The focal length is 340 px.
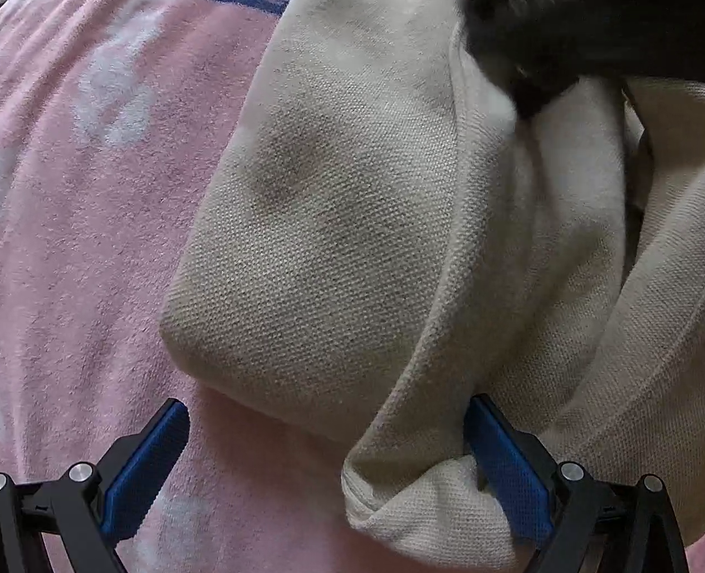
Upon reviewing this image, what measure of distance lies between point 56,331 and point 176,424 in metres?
0.076

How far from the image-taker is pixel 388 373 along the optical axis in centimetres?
9.7

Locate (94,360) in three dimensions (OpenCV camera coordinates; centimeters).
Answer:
(-10.4, 2.9, 10.8)

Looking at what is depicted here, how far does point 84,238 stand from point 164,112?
2.49 inches

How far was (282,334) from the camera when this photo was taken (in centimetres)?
9.3

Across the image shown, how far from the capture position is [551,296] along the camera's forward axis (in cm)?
10.9

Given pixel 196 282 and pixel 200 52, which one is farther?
pixel 200 52

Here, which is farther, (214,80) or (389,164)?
(214,80)

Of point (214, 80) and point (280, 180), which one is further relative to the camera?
point (214, 80)

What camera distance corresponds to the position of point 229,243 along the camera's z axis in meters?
0.097

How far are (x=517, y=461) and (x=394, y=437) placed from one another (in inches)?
1.49

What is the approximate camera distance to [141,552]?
10.2 cm

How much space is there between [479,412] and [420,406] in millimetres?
21

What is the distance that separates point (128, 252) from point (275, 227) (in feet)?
0.219

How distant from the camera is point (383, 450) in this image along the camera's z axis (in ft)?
0.317

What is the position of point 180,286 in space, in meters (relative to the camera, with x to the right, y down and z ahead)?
(-0.051, 0.000, 0.094)

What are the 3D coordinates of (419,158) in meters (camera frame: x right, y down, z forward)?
(0.021, -0.040, 0.100)

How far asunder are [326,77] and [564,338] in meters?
0.123

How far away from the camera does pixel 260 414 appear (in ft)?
0.380

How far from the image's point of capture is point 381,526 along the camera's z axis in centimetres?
8.9

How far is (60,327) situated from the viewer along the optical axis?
4.14 inches
